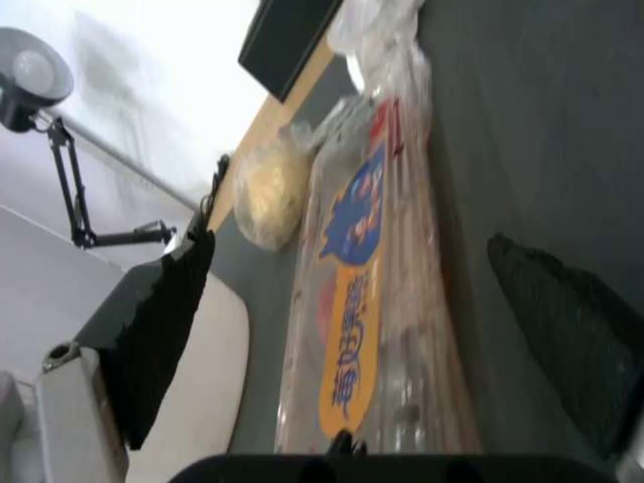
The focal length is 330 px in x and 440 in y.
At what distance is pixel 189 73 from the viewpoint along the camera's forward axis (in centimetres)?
74.2

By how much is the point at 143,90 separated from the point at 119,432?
859 mm

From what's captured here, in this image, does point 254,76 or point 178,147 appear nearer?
point 254,76

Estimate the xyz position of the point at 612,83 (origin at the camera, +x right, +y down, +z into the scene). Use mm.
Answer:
(121, -49, 136)

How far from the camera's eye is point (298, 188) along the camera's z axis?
315 millimetres

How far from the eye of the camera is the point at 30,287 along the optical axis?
3.147ft

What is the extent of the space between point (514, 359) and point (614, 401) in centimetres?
5.4

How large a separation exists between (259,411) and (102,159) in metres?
0.869

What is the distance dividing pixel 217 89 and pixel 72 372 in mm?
776

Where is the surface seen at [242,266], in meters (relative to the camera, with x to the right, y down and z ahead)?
(-0.110, 0.026, 0.443)

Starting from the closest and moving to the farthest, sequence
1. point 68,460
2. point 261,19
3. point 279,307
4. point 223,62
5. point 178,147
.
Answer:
1. point 68,460
2. point 279,307
3. point 261,19
4. point 223,62
5. point 178,147

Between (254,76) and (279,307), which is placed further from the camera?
(254,76)

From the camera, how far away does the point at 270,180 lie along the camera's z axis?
0.307 meters

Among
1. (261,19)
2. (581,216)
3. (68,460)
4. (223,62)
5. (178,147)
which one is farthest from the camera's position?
(178,147)

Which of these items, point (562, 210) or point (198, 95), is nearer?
point (562, 210)

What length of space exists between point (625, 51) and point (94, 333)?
8.10 inches

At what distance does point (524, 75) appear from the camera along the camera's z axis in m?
0.172

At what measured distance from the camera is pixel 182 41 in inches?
27.57

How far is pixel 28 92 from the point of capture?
0.573 m

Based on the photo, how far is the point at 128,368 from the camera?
2.95 inches

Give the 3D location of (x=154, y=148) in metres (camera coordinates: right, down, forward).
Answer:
(-0.461, -0.189, 0.886)

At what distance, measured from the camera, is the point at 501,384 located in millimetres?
131

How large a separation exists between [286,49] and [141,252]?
84.2cm
